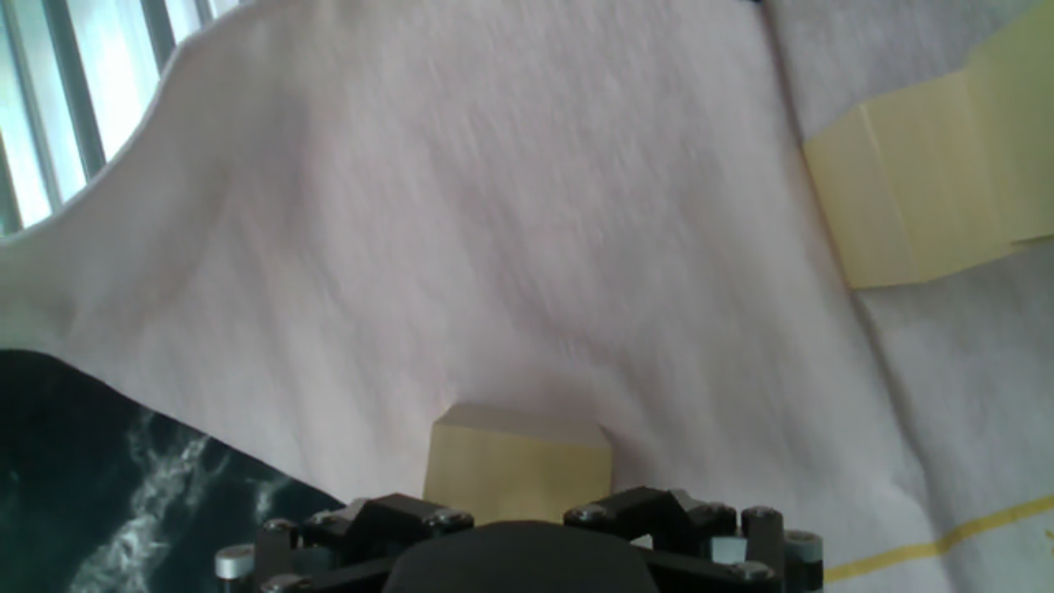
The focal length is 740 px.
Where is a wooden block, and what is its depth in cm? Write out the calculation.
Location: (517, 463)
Endpoints: (431, 457), (610, 485)
Size in pixels = √((610 − 431)² + (485 − 457)²) = 181 px
Physical size ≈ 5.7 cm
Depth = focal length × physical size ÷ size in pixels = 740 × 5.7 ÷ 181 = 23.3 cm
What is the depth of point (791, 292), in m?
0.291
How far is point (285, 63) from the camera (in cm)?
29.3
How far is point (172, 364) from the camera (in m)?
0.298
